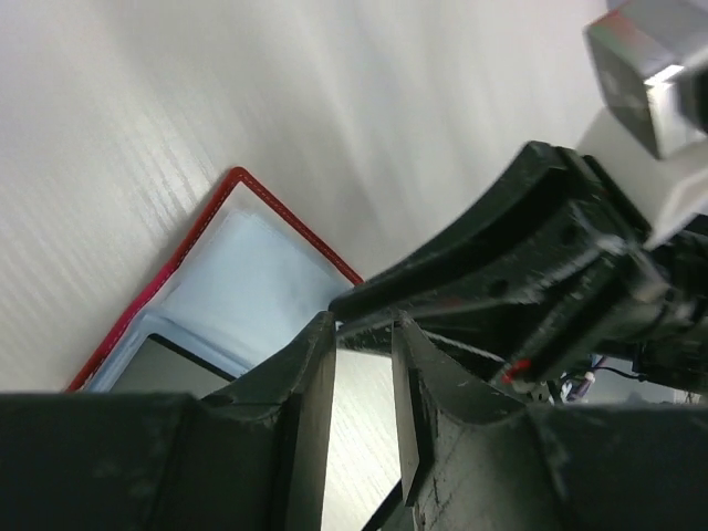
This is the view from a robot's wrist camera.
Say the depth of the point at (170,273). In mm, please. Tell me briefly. Estimated at 188 millimetres.
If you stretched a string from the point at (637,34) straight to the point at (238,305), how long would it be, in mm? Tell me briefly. ~180 millimetres
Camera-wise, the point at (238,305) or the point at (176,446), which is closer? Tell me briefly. Closer: the point at (176,446)
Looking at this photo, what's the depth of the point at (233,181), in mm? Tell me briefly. It's roughly 203 millimetres from the lens.
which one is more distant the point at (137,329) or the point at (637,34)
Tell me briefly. The point at (137,329) is deeper.
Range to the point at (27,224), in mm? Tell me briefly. Its depth is about 155 millimetres.
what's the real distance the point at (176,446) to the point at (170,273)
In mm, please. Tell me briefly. About 166 millimetres, straight-line.
